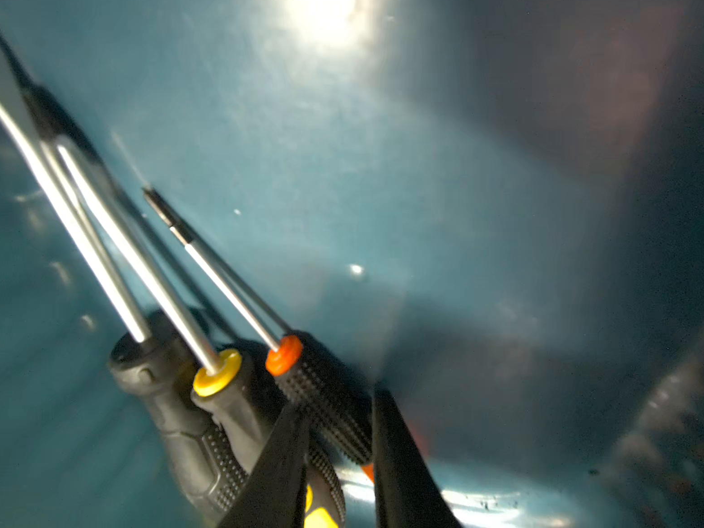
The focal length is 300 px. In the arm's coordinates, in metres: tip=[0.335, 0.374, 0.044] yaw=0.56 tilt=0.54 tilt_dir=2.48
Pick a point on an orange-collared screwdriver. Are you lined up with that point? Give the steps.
Orange-collared screwdriver: at (284, 354)
Going straight down, the gripper lands at: (354, 424)
Offset right in the picture ≈ -0.019 m
Offset up in the picture ≈ 0.022 m
Picture right, in the arm's axes = (cos(yaw), sin(yaw)) = (cos(0.56), sin(0.56)) = (0.847, 0.531)
Picture up, in the arm's axes = (-sin(yaw), cos(yaw)) = (-0.531, 0.847)
Move = offset right * picture right + offset up * picture up = -0.019 * (0.847, 0.531) + 0.022 * (-0.531, 0.847) = (-0.028, 0.009) m
Target = tip + move = (0.335, 0.374) + (-0.028, 0.009) = (0.307, 0.383) m
Distance to move = sqrt((-0.028)^2 + 0.009^2) = 0.029 m
Lined up (within 0.02 m)? 0.029 >= 0.02, so no
